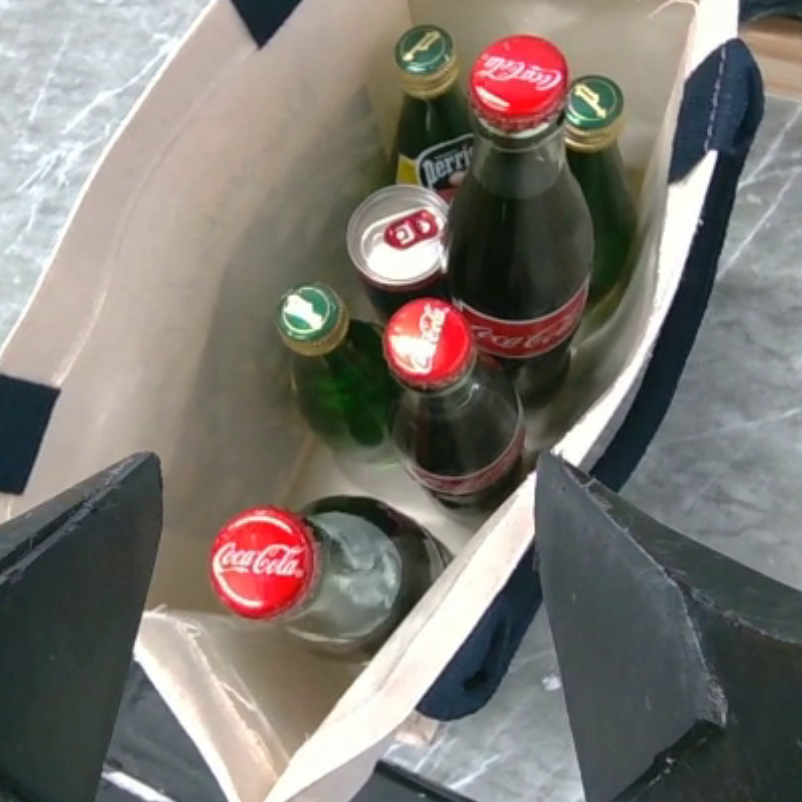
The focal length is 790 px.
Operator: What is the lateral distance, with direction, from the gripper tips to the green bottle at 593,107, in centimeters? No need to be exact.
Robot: right by 9 cm
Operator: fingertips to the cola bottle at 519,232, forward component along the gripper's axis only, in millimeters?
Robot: 131 mm
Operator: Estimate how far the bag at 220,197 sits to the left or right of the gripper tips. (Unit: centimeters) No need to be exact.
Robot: left by 6 cm
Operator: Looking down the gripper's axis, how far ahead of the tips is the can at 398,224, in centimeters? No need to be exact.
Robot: 21 cm
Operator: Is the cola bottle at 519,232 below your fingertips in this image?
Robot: no
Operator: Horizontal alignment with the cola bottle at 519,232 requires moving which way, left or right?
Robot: right
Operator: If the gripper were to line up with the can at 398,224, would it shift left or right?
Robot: right
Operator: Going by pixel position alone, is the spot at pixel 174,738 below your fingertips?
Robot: yes
